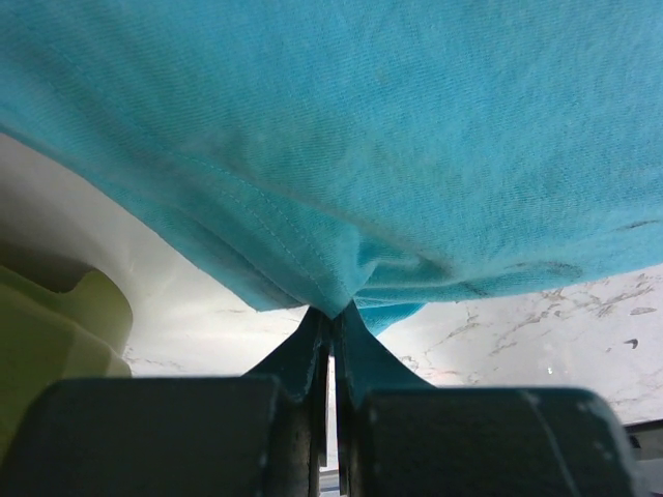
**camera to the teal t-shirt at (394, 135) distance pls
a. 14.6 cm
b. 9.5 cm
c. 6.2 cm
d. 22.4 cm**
b

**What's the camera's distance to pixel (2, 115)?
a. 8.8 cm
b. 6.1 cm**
a

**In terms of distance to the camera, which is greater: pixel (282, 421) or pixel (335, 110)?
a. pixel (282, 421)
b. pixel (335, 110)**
b

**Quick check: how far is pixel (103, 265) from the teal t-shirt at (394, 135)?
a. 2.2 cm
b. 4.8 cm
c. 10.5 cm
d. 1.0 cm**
c

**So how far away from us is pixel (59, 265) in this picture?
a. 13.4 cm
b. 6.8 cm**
a

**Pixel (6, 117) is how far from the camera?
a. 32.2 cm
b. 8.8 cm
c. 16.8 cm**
b

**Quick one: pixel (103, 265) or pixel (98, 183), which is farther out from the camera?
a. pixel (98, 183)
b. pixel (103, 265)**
b

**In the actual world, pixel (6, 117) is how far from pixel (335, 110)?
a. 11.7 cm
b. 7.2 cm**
b

